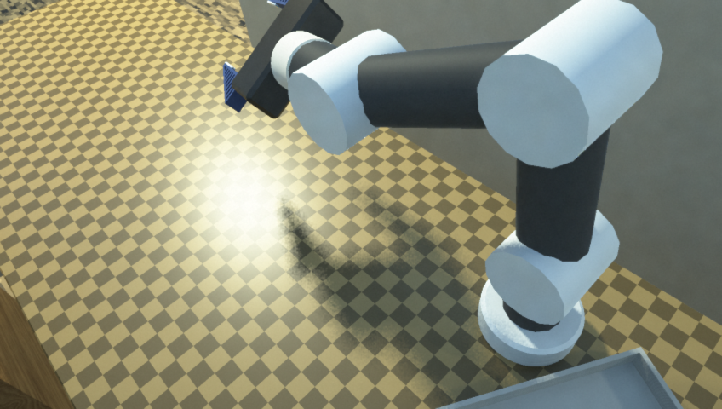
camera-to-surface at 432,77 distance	12.5 in.
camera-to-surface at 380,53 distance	14.6 in.
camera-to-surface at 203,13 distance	90.8 in.
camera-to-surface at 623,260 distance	34.6 in.
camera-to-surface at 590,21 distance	10.6 in.
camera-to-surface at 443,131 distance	41.2 in.
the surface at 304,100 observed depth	15.0 in.
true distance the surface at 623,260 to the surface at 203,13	84.9 in.
